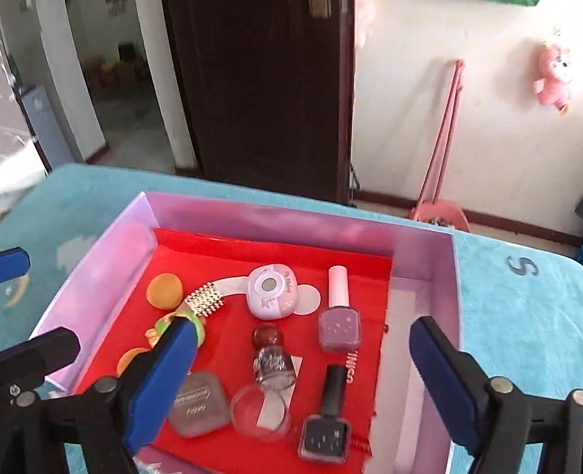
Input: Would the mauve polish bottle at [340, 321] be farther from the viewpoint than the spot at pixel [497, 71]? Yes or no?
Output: no
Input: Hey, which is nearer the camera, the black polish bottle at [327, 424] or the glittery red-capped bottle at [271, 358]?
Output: black polish bottle
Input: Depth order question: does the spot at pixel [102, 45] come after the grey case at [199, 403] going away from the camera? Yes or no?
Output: yes
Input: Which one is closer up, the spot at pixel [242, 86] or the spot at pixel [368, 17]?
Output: spot at pixel [368, 17]
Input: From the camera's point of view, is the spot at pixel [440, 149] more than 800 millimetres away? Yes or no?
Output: yes
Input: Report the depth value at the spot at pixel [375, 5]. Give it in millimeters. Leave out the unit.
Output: 822
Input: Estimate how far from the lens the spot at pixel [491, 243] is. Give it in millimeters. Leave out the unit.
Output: 312
